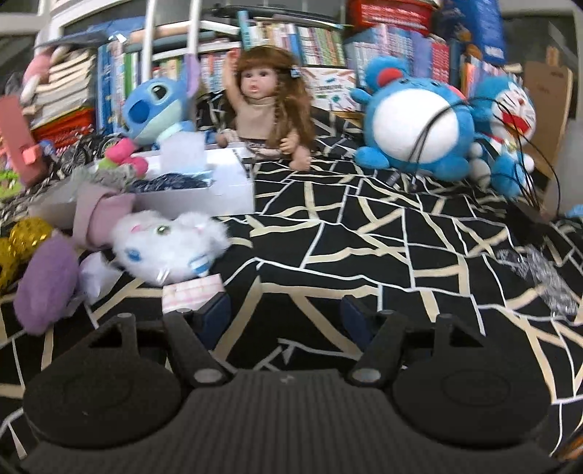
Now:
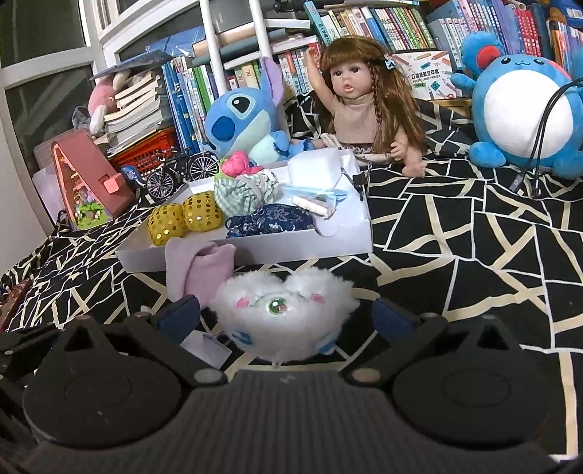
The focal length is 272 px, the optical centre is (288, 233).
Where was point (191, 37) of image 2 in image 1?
[132, 25]
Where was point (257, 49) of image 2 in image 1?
[185, 46]
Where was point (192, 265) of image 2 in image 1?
[98, 203]
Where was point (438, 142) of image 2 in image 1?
[328, 145]
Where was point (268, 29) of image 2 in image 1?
[200, 30]
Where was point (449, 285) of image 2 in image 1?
[313, 239]
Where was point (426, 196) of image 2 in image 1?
[306, 182]
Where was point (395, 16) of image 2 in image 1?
[315, 35]
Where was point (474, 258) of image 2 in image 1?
[338, 223]
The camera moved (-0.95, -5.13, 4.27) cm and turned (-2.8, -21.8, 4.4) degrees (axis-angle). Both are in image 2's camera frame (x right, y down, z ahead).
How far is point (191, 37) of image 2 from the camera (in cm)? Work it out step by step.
In image 1: (132, 25)
Lens distortion: too large to triangulate
Depth ≈ 59.8 cm
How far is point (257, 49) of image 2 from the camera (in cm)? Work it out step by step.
In image 1: (185, 46)
Lens distortion: too large to triangulate
Depth ≈ 47.1 cm
